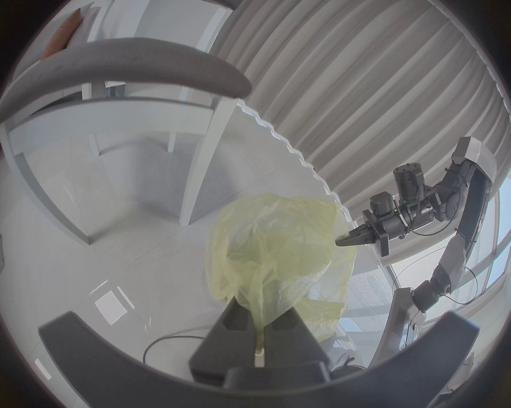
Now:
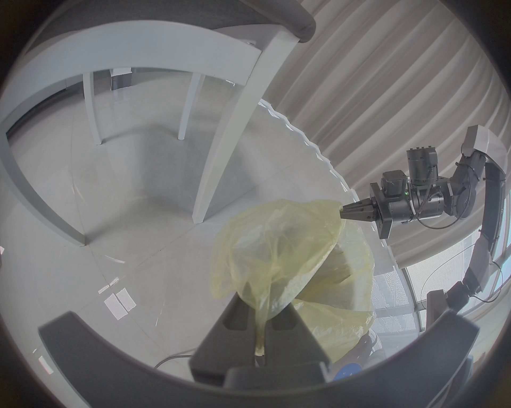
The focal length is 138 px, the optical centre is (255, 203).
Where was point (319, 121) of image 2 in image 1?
[303, 128]
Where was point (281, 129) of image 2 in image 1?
[265, 137]
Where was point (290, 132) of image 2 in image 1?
[274, 140]
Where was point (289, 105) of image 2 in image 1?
[275, 113]
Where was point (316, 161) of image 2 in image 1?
[299, 167]
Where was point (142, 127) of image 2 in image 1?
[135, 139]
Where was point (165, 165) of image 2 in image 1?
[156, 176]
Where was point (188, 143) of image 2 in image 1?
[176, 155]
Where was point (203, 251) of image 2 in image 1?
[188, 249]
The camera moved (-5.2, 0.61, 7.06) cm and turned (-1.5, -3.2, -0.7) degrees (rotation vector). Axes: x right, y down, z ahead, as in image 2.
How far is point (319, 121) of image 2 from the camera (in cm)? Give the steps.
Match in image 1: (303, 128)
Lens distortion: too large to triangulate
Depth by eye ≈ 104.5 cm
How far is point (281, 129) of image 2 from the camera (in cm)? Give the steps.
Match in image 1: (265, 137)
Lens distortion: too large to triangulate
Depth by eye ≈ 105.8 cm
